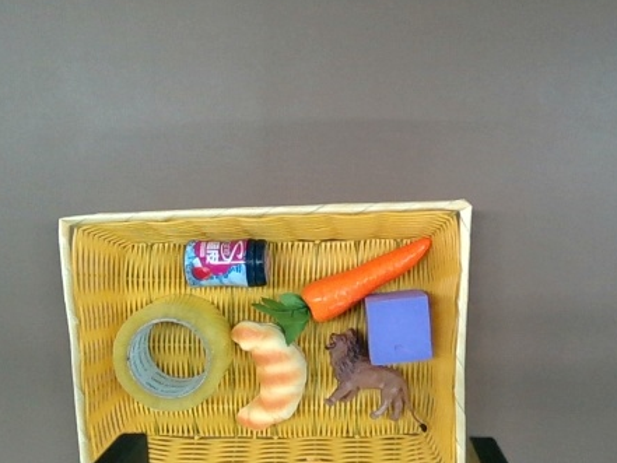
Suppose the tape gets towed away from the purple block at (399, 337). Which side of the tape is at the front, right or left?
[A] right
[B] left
B
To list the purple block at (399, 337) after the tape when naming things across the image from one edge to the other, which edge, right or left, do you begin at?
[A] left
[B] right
A
